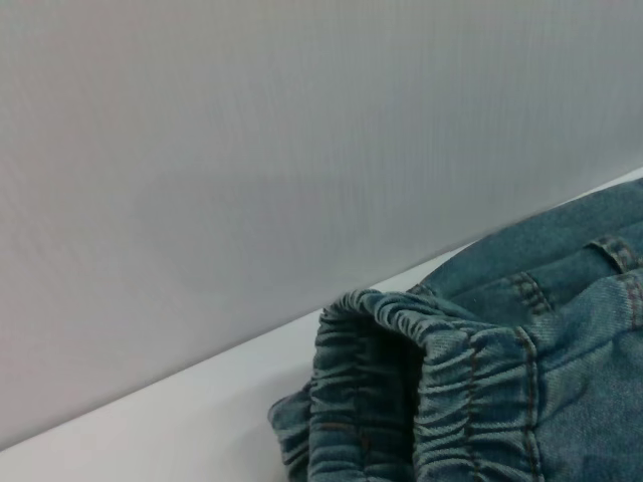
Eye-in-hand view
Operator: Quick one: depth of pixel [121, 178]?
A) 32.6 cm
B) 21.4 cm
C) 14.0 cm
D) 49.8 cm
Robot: B) 21.4 cm
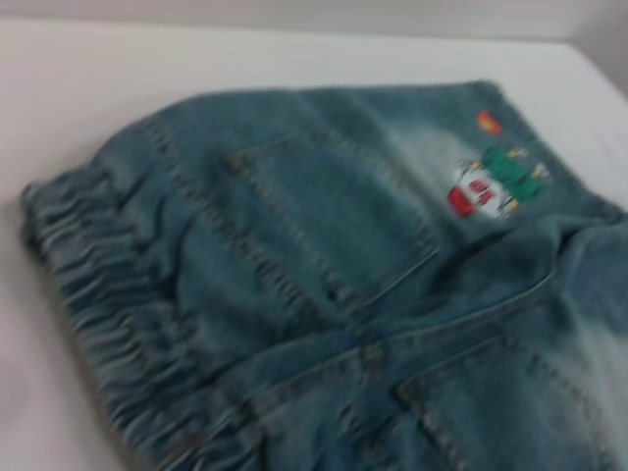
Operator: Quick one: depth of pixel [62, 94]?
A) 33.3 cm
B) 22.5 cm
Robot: A) 33.3 cm
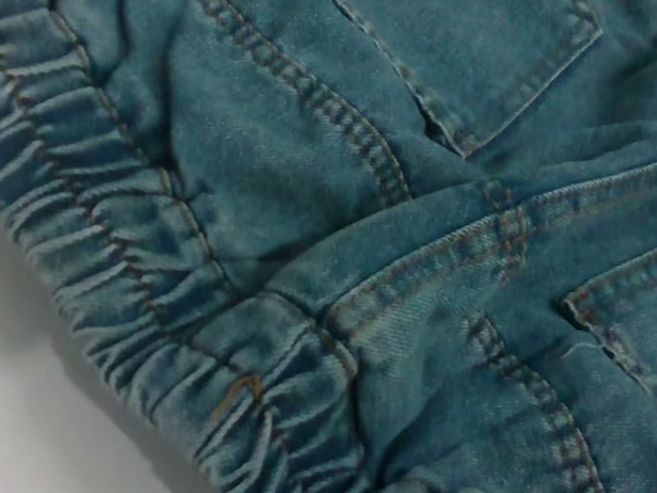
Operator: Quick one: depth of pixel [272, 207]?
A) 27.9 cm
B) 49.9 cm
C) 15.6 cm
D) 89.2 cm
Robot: A) 27.9 cm
